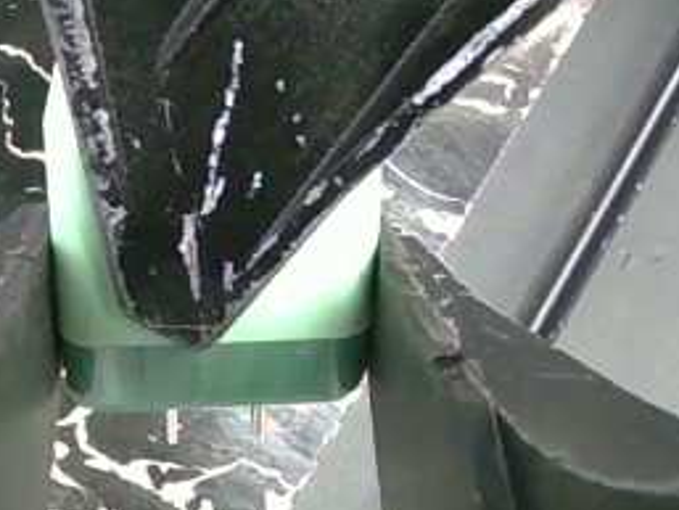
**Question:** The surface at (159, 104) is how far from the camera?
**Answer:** 105 millimetres

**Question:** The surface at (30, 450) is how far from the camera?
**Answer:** 113 millimetres

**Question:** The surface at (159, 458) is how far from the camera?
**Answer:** 314 millimetres

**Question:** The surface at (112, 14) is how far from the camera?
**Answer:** 98 millimetres

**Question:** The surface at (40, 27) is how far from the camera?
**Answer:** 313 millimetres

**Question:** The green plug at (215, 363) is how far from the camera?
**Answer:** 128 millimetres

